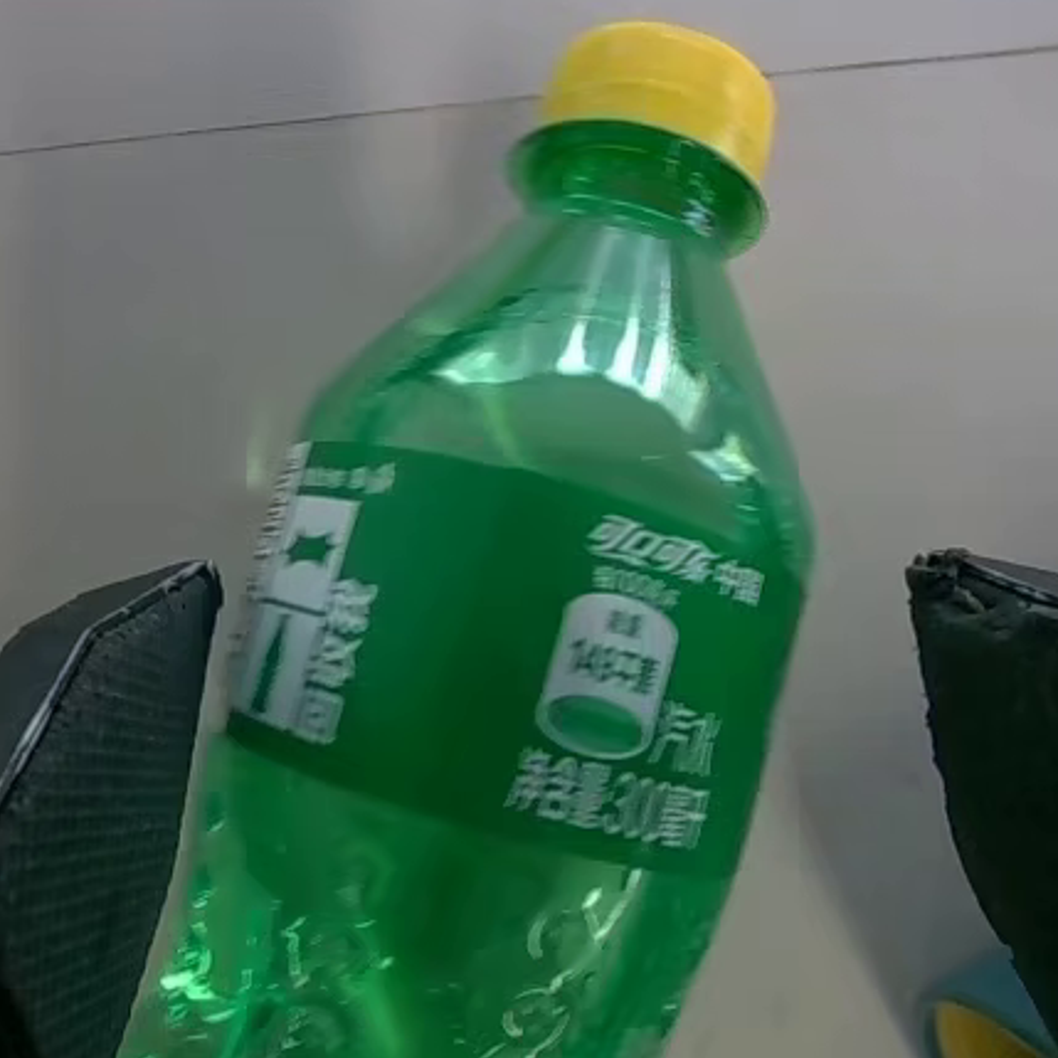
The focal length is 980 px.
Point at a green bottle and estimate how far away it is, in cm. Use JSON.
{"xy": [511, 689], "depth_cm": 8.7}
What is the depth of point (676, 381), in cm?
9.2
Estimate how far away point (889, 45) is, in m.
0.158
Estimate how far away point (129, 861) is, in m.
0.075
